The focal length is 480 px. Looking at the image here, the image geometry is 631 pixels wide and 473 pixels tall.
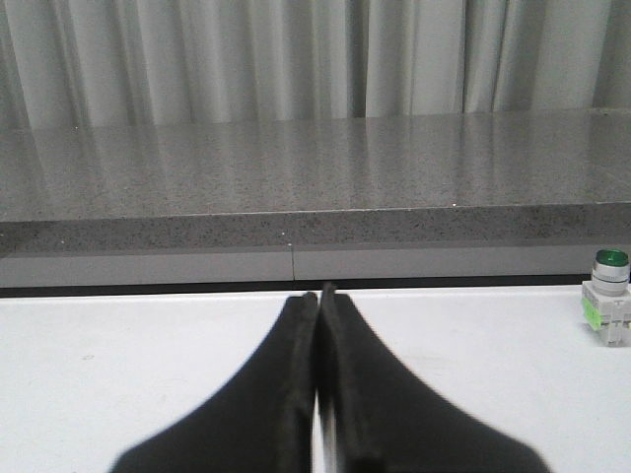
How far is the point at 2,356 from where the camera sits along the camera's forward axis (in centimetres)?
46.1

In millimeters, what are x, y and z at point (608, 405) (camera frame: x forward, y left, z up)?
(363, -218, -143)

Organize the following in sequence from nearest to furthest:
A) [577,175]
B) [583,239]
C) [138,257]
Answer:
[583,239], [138,257], [577,175]

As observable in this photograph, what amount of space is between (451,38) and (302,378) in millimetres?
1090

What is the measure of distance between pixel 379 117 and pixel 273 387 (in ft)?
3.494

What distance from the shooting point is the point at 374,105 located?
1.120 metres

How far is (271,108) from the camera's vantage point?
1.153 m

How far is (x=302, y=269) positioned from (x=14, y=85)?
1.011 m

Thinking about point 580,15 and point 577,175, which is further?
point 580,15

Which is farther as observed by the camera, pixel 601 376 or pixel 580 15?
pixel 580 15

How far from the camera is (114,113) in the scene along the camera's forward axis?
3.846ft

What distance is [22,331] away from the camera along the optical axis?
0.501 meters

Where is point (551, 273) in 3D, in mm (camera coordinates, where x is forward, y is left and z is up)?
(528, -255, -64)

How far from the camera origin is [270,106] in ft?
3.781

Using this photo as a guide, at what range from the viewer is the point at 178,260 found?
1.808 ft

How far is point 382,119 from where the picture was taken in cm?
106.7

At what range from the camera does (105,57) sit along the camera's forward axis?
1128 mm

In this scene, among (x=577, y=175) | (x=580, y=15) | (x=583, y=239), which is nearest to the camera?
(x=583, y=239)

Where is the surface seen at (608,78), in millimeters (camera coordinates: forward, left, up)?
(1138, -683, 318)

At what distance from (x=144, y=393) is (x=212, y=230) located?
0.599ft

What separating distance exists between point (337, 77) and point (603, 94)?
629 millimetres

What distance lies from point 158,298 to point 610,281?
45.2cm

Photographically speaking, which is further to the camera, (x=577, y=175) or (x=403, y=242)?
(x=577, y=175)
